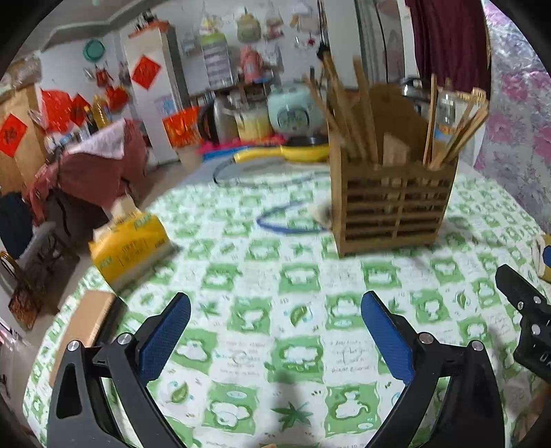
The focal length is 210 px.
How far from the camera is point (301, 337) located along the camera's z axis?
6.73 inches

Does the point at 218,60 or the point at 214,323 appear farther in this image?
the point at 218,60

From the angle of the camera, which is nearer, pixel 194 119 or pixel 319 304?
pixel 319 304

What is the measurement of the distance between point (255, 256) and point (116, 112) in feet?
9.792

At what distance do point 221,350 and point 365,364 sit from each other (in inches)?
4.95

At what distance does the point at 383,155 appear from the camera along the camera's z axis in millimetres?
218

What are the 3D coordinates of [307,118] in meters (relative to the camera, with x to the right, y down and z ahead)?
(0.113, -0.422, 0.678)

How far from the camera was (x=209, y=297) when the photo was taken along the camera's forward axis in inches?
8.58

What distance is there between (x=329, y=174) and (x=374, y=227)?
255 mm

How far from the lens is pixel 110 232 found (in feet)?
0.727

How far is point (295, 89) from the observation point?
69.1cm

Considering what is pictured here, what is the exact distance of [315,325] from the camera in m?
0.179

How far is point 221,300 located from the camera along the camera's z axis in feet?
0.702

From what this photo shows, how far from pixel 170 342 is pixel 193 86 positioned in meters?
2.626

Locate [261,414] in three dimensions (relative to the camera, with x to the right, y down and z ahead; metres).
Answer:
(-0.011, 0.135, 0.118)

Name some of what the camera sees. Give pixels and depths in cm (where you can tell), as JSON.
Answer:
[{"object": "blue cable", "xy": [283, 229]}, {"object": "yellow tissue pack", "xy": [133, 246], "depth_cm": 23.5}, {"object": "cardboard box", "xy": [86, 324]}, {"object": "green-and-white checked tablecloth", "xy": [262, 310], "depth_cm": 19.9}, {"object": "brown slatted wooden utensil holder", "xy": [393, 203], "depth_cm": 19.9}]

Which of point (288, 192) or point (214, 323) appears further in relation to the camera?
point (288, 192)

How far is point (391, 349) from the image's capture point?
2.82 inches
